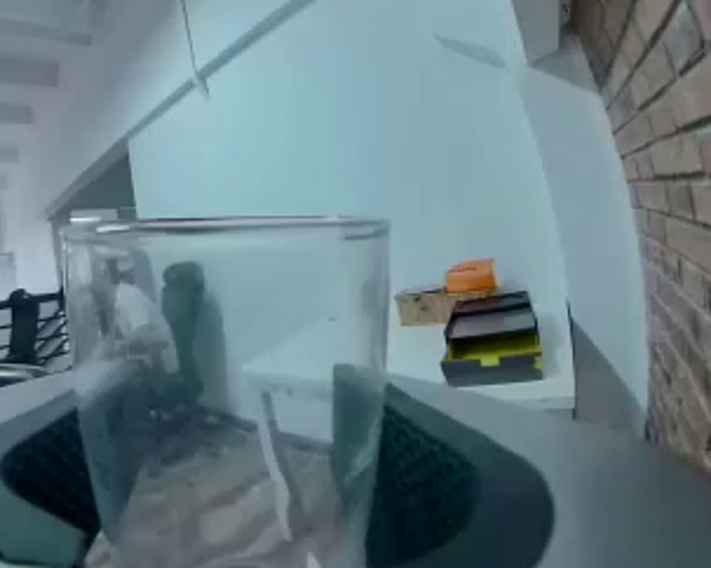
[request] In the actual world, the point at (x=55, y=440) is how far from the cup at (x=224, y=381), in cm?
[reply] My estimate is 4.4 cm.
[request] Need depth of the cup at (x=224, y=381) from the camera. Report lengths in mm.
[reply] Estimated at 71 mm.
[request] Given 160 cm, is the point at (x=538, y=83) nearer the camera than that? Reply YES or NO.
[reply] YES
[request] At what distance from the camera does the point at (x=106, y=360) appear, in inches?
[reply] Depth: 2.5 in.
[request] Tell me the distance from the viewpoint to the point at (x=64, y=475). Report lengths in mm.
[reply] I'd say 66 mm.
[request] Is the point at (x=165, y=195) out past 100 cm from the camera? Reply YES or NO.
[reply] YES
